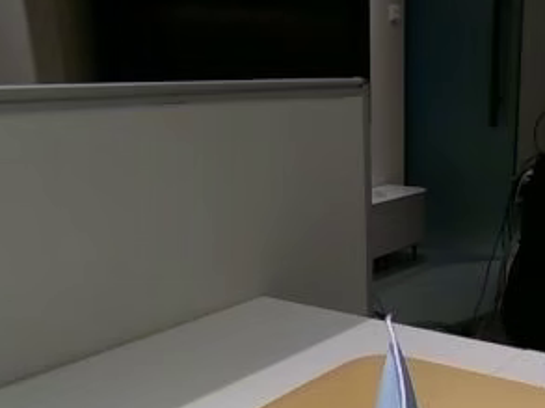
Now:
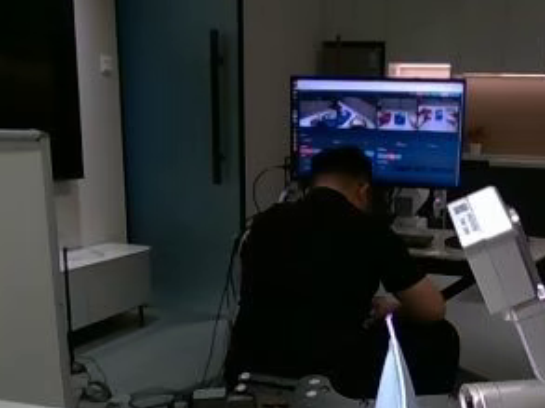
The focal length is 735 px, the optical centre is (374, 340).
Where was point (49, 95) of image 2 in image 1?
[343, 46]
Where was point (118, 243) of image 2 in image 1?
[396, 185]
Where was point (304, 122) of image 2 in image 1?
out of view
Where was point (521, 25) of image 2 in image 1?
out of view
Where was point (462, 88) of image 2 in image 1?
out of view
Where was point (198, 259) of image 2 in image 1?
[470, 201]
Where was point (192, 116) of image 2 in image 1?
[473, 59]
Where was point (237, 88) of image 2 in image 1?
[518, 28]
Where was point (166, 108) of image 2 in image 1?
[448, 53]
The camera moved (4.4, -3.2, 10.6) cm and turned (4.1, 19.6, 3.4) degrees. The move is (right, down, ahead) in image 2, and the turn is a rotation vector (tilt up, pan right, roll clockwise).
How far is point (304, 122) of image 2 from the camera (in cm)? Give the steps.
Same point in image 1: out of view, so can't triangulate
Depth ≈ 235.6 cm
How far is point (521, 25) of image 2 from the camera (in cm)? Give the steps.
Same point in image 1: out of view, so can't triangulate
Depth ≈ 484.4 cm
